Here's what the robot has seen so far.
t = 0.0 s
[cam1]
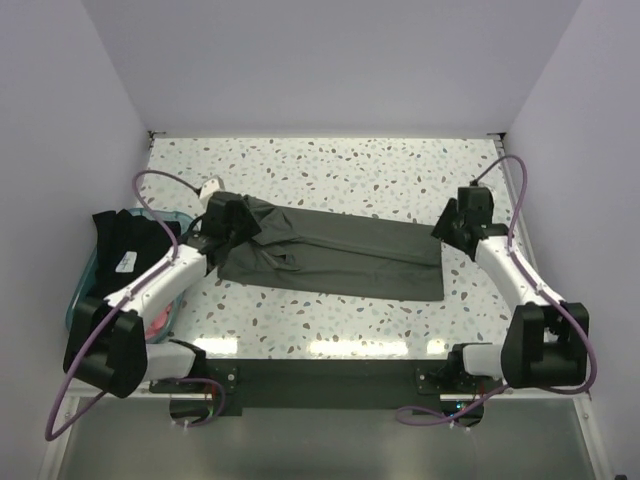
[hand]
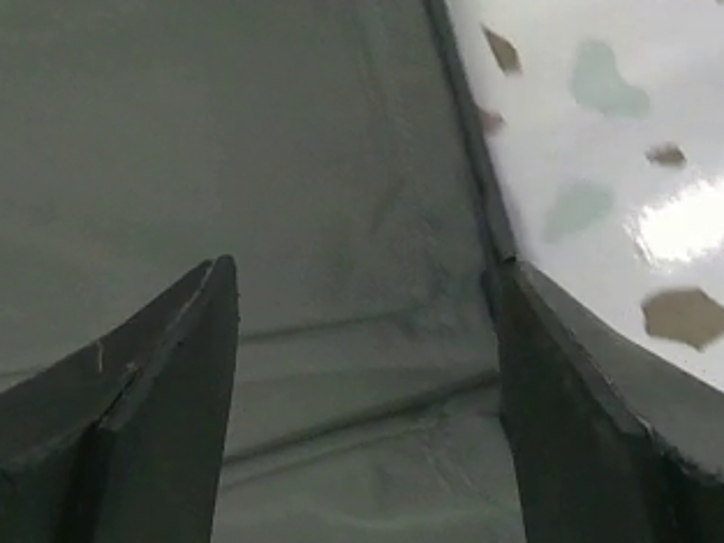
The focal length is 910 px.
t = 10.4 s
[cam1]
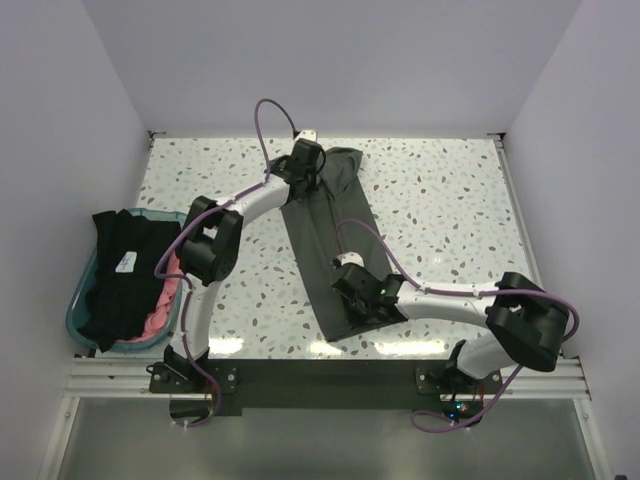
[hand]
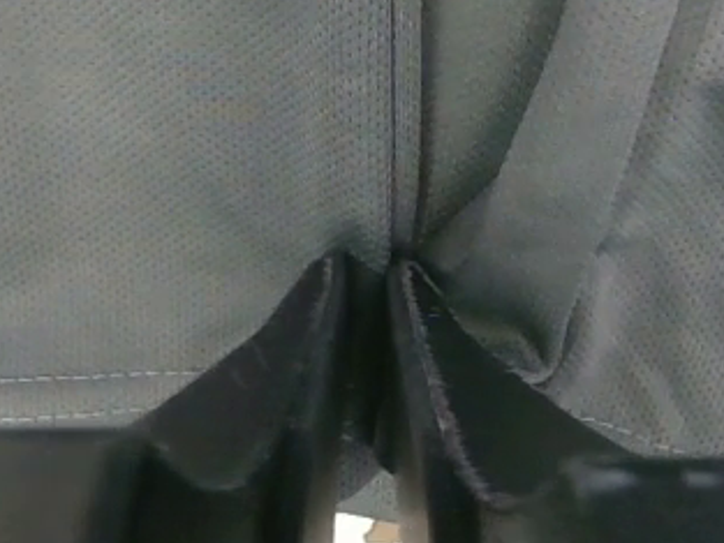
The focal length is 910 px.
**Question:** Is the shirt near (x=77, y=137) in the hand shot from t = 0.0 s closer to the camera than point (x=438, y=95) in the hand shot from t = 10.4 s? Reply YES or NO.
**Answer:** NO.

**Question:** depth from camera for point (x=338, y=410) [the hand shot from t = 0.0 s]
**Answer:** Around 25 centimeters.

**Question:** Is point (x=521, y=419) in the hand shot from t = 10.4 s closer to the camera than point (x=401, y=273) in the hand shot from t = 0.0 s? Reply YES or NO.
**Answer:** YES.

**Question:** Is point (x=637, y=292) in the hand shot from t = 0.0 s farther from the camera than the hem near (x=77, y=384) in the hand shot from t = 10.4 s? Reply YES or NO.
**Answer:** YES.

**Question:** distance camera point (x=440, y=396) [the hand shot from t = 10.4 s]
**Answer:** Around 9 centimeters.

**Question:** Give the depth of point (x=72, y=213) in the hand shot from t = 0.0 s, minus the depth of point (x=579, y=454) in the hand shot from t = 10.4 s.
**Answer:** 18 centimeters.

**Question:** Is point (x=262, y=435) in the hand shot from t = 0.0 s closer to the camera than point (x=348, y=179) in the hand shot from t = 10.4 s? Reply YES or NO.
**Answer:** NO.

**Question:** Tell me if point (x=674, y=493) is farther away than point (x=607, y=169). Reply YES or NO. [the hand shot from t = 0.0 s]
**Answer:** NO.

